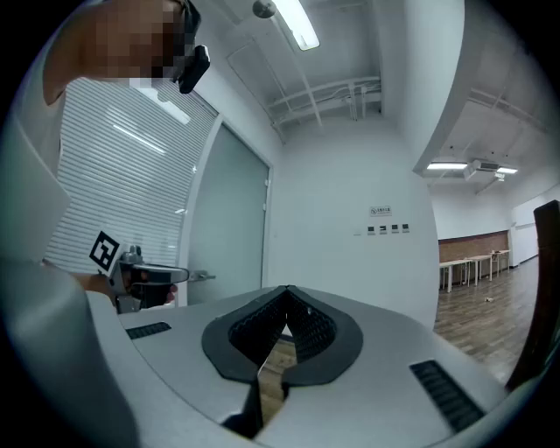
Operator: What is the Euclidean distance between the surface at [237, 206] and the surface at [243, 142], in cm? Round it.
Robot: approximately 75 centimeters
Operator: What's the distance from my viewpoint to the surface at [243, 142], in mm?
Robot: approximately 1333 millimeters
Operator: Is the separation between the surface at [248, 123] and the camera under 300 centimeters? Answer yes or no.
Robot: yes
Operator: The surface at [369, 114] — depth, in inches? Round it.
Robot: approximately 63 inches
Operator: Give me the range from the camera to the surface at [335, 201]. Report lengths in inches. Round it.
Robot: approximately 60 inches
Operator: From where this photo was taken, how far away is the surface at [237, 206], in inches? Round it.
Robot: approximately 50 inches
